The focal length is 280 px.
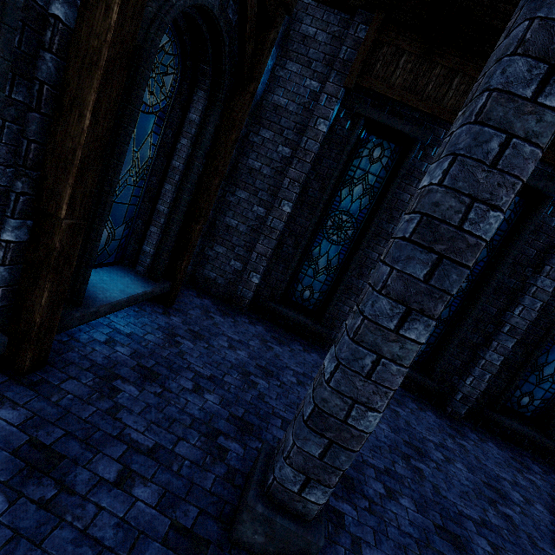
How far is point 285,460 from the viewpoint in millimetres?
2352

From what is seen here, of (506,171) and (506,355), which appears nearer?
(506,171)

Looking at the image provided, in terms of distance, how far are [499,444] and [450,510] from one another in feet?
12.8

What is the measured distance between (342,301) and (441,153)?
533 cm

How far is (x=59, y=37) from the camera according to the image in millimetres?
2271

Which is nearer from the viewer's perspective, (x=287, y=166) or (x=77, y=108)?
(x=77, y=108)

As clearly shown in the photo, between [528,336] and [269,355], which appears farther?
[528,336]

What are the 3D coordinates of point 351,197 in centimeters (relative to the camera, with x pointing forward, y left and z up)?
(688, -184, 199)

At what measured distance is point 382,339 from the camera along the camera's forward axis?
2020mm

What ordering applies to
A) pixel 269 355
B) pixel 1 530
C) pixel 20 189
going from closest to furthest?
1. pixel 1 530
2. pixel 20 189
3. pixel 269 355

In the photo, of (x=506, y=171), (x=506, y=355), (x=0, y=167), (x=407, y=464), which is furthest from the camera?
(x=506, y=355)

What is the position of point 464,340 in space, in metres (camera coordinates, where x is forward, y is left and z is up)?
(6.74, -4.54, -1.53)

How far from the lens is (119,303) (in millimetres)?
4203

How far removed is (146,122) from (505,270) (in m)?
7.69

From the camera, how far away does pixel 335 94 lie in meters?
6.11

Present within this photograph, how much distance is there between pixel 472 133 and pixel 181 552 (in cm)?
376

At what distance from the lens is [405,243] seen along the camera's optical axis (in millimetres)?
1927

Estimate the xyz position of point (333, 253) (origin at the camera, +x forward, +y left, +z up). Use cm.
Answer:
(717, -144, 62)

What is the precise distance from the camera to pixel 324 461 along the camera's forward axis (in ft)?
7.39

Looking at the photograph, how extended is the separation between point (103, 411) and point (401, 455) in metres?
4.55

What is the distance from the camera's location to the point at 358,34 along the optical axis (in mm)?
5855

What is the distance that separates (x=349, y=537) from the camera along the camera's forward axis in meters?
2.97

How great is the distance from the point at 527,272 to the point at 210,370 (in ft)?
23.5
